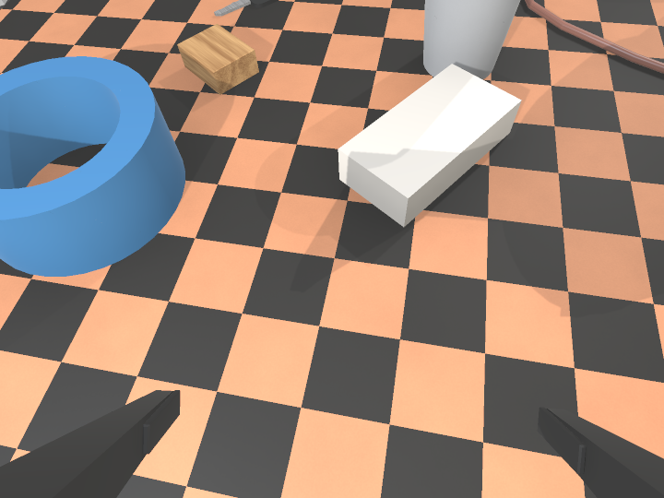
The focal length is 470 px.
Prompt: Do you know how far the fingertips are from pixel x=661, y=205?
Response: About 0.204 metres

Prompt: side-to-side offset of the block seen at x=219, y=58 from fingertips
Response: 0.080 metres left

Prompt: Which way is the block seen at x=426, y=142 from the fingertips, left or right, and how far?
Response: 0.040 metres right

Prompt: Compute the x-y correction (gripper frame, no approach) needed to point the gripper at the roll of tape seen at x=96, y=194.
Response: 0.110 metres left and 0.067 metres up

Prompt: Does pixel x=538, y=261 sit on the left-hand side of the gripper in this picture?
Response: No

Prompt: Compute the distance between the fingertips and pixel x=56, y=385.
Response: About 0.144 metres

Prompt: Tell me whether the jaws would still fall short of the block seen at x=219, y=58 once pushed 0.3 metres along their axis.
Response: No

Prompt: Project the fingertip-to-roll of tape vector onto the approach axis: how long is it?
Response: About 0.067 metres

